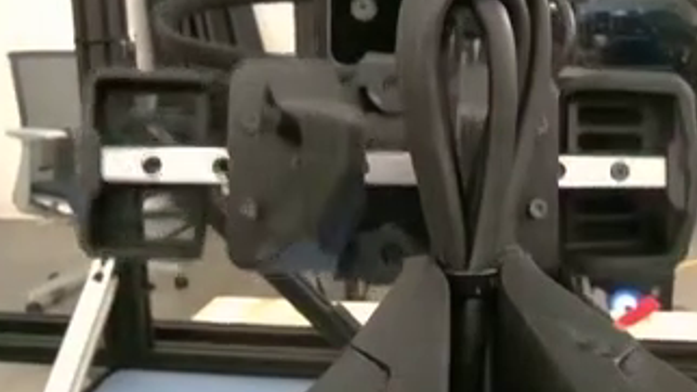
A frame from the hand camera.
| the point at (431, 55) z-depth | 11cm. |
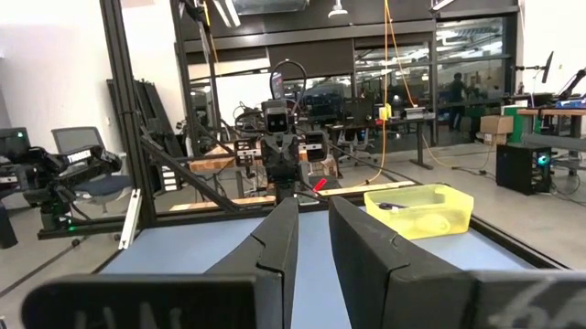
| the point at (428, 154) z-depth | 460cm. |
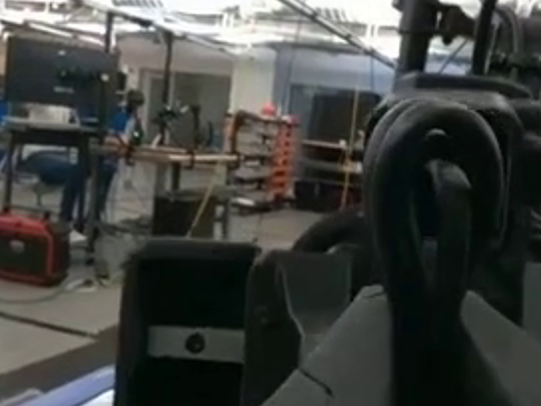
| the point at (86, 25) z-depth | 581cm. |
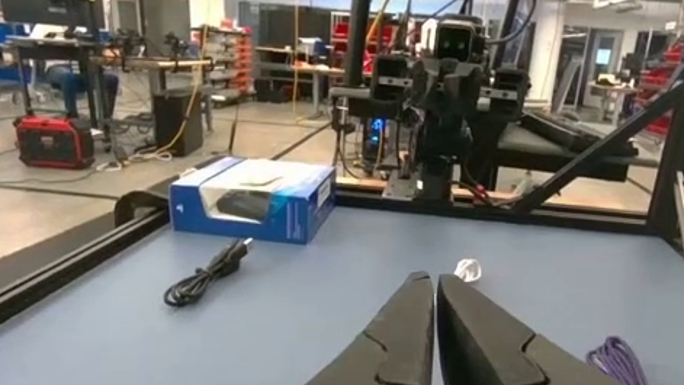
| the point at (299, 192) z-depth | 63cm. |
